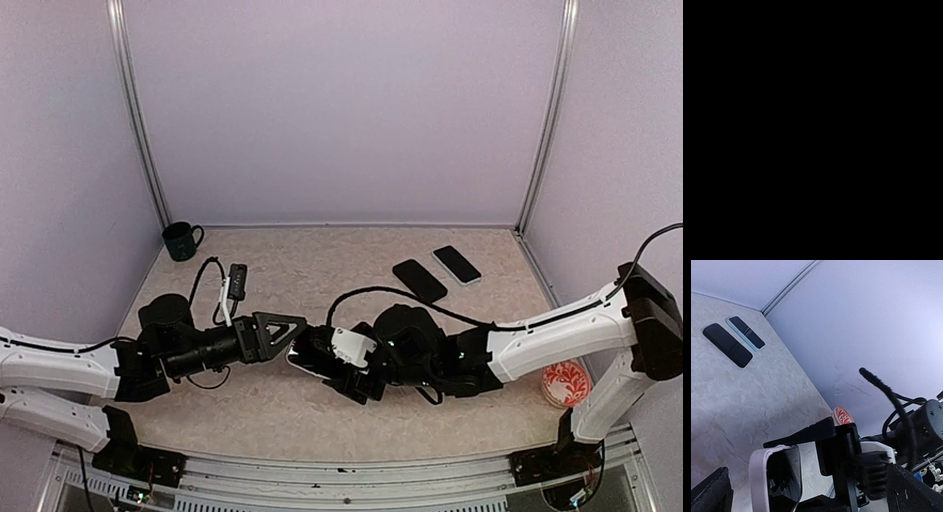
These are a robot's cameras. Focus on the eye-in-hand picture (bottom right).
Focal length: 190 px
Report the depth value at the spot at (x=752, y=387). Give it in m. 0.439 m
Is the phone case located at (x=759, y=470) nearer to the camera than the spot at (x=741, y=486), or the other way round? The phone case located at (x=759, y=470)
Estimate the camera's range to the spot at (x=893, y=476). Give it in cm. 8.8 cm
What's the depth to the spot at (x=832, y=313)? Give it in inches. 30.1 in
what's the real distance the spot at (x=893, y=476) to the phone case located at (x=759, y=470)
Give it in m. 0.079 m
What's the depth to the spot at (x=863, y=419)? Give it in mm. 775 mm
